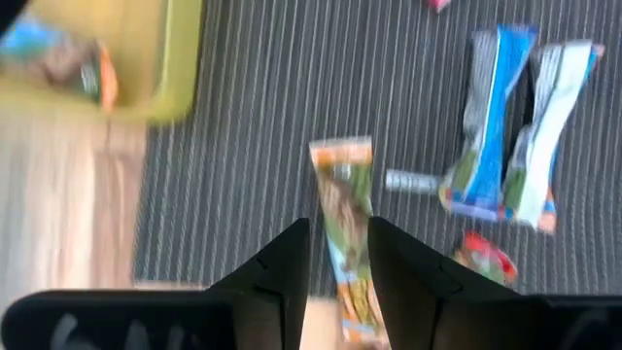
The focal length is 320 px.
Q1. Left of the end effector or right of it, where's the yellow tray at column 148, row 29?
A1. left

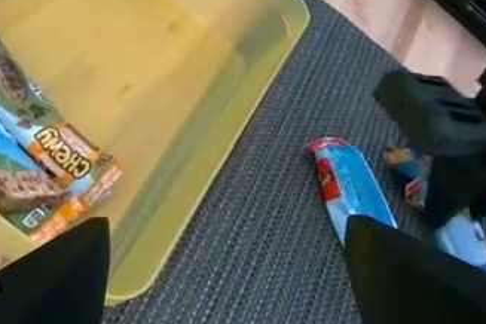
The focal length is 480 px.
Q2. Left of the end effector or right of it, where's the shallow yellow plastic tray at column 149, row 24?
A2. left

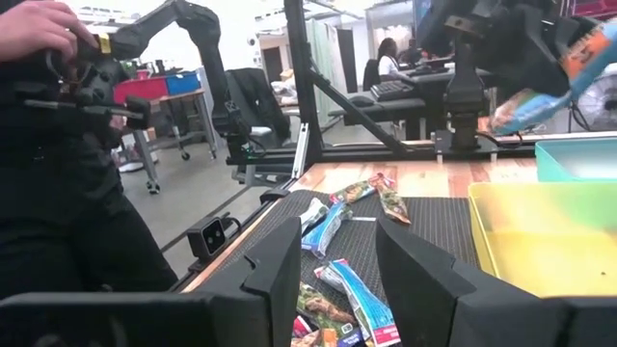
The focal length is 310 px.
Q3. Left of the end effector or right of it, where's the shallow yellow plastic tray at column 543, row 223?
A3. right

